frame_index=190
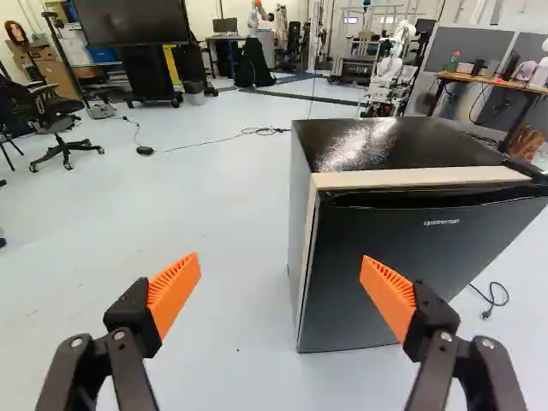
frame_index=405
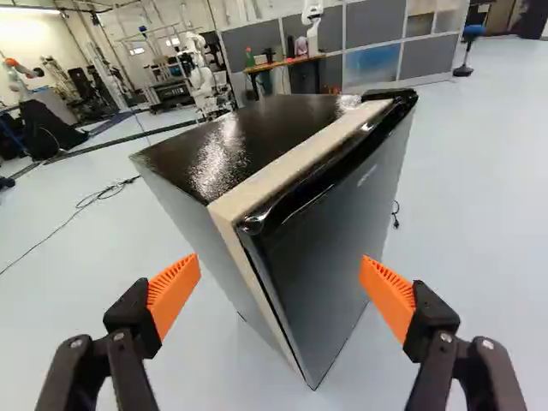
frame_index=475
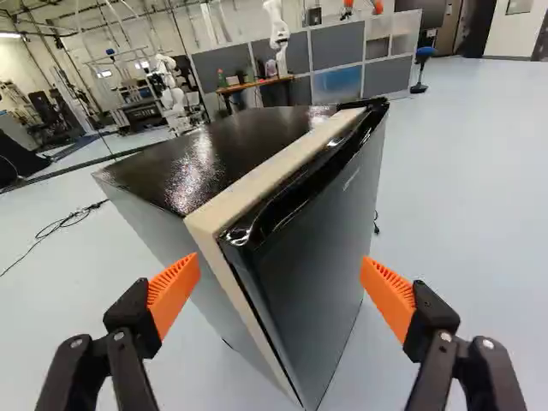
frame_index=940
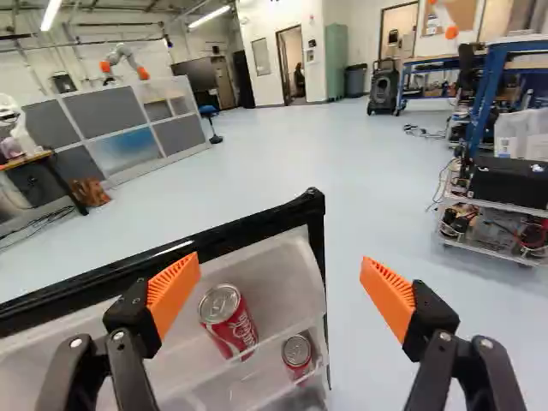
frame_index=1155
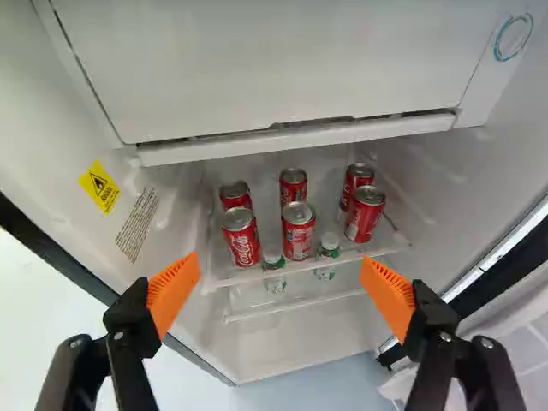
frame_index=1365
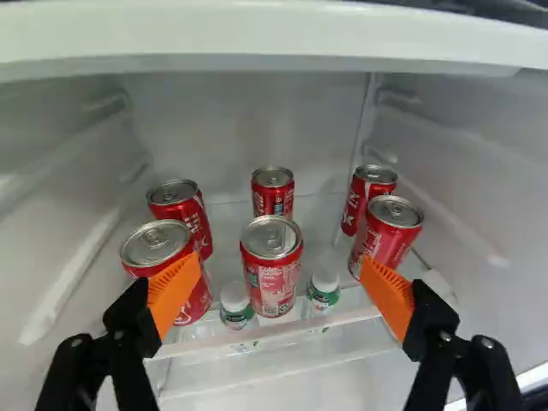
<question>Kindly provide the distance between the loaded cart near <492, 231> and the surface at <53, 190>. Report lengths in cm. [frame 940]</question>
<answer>approx. 387.9 cm</answer>
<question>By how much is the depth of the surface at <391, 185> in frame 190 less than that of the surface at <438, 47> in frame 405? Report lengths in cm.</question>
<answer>255.0 cm</answer>
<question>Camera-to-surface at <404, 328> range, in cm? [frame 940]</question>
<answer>approx. 12.0 cm</answer>
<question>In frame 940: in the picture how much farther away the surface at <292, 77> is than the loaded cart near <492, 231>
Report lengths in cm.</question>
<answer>approx. 572.3 cm</answer>
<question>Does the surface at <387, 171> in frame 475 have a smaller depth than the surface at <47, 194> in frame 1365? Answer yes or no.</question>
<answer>no</answer>
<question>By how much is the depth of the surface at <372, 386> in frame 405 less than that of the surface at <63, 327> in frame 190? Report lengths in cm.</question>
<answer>21.0 cm</answer>
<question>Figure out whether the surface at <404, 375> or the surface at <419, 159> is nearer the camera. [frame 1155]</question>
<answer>the surface at <419, 159></answer>
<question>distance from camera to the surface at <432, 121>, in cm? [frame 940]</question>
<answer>approx. 330.5 cm</answer>
